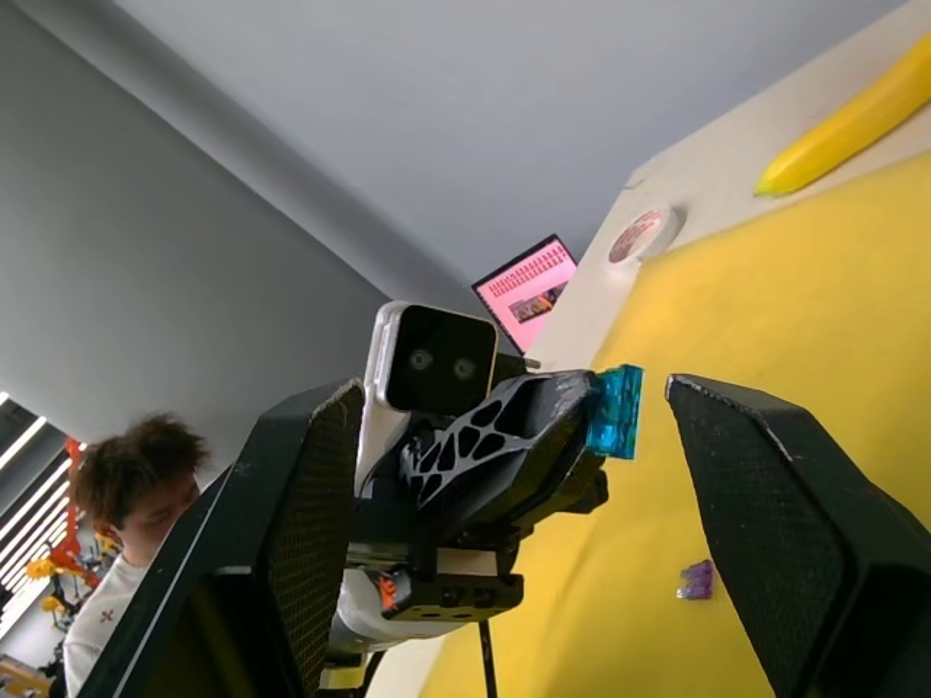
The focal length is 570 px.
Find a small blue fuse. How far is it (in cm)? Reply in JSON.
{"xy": [620, 413], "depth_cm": 11.1}
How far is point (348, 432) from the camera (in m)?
0.095
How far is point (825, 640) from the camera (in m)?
0.063
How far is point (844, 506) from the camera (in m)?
0.062
